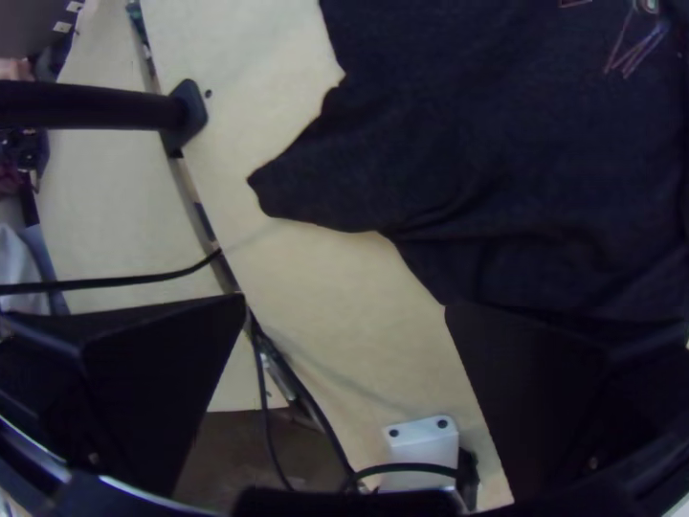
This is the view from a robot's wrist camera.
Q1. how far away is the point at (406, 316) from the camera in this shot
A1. 20.7 centimeters.

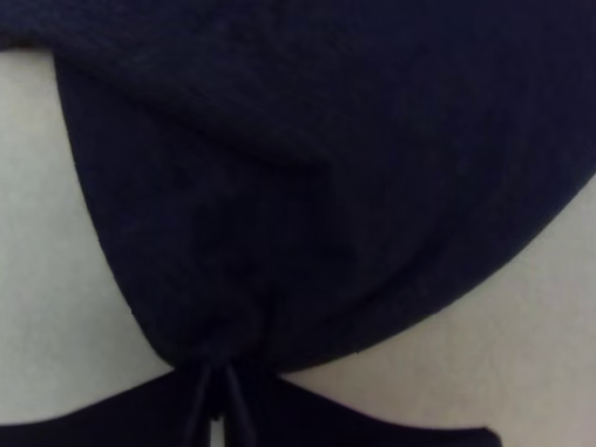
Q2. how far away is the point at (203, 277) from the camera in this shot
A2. 11.1 centimeters.

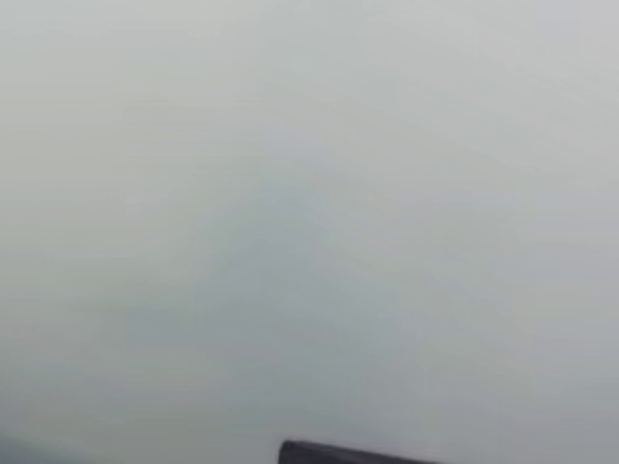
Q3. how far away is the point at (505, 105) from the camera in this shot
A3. 46.5 centimeters.

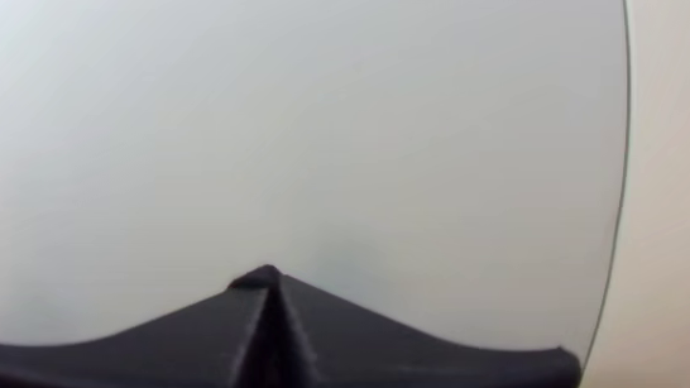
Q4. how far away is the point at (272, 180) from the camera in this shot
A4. 59.2 centimeters.

